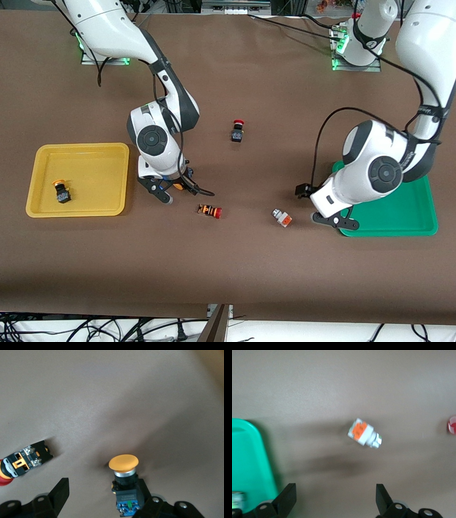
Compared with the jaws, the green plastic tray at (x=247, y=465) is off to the left.
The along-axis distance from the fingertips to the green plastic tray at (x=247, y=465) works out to 95mm.
